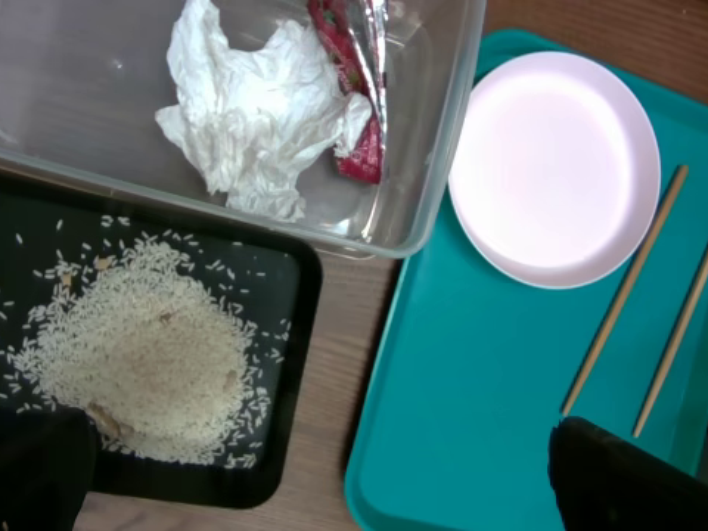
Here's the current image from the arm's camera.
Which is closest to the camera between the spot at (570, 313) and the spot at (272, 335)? spot at (272, 335)
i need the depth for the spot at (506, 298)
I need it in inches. 15.8
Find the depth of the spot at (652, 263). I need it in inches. 17.1
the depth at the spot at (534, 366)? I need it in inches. 16.1
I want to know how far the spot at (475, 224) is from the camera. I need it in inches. 15.3
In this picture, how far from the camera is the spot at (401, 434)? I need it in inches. 15.0
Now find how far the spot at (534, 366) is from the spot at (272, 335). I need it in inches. 8.7
